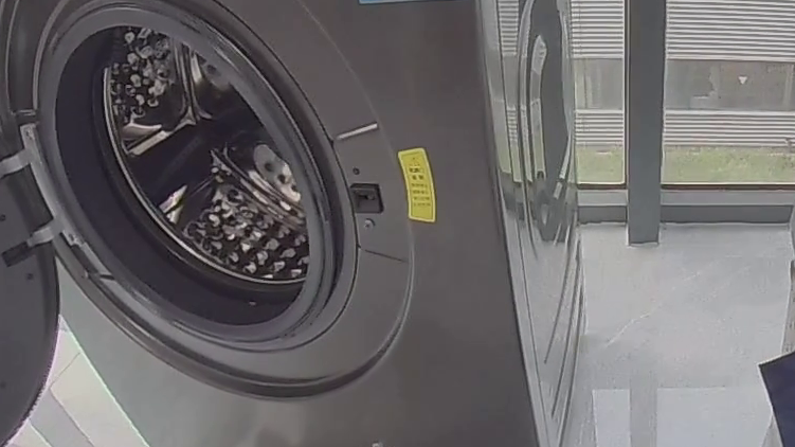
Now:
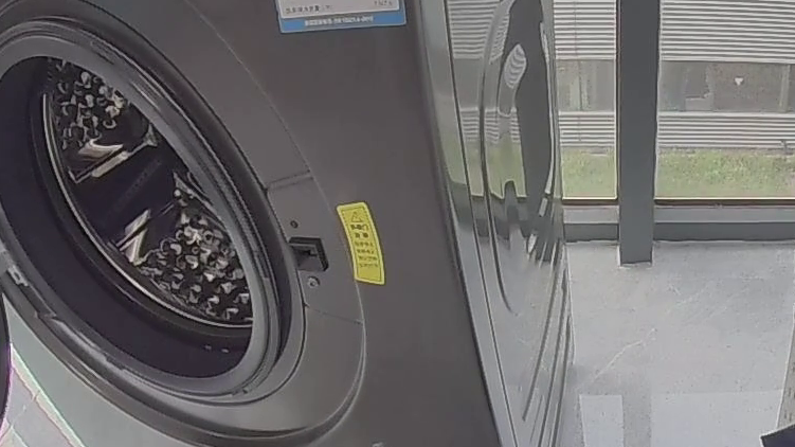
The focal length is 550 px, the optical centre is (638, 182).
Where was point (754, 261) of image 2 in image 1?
[757, 241]
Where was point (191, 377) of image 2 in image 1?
[240, 325]
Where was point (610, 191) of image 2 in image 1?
[619, 176]
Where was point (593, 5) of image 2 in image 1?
[604, 1]
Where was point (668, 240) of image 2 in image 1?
[674, 222]
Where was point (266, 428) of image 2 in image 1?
[305, 375]
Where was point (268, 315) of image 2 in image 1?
[323, 256]
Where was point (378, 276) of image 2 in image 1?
[430, 215]
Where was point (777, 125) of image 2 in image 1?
[777, 113]
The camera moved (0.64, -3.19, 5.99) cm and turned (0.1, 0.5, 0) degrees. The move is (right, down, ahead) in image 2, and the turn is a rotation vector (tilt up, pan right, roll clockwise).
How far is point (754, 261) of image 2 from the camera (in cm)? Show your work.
In image 1: (757, 241)
Lens distortion: small
Corrected for the turn = (757, 241) rotated by (-0.1, -0.5, 0) degrees = (752, 242)
Parallax in y = 242 − 261 = -19 px
Pixels from centre = 242 − 182 = 60 px
Depth = (focal length × move down − pixels from centre × move ahead) ÷ parallax = (550 × (-3.19) − 60 × 5.99) ÷ (-19) = (-1754.5 − 359.4) ÷ (-19) = -2113.9 ÷ (-19) = 111.3 cm
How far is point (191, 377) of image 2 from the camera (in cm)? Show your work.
In image 1: (240, 325)
Lens distortion: too large to triangulate
Depth ≈ 36.9 cm
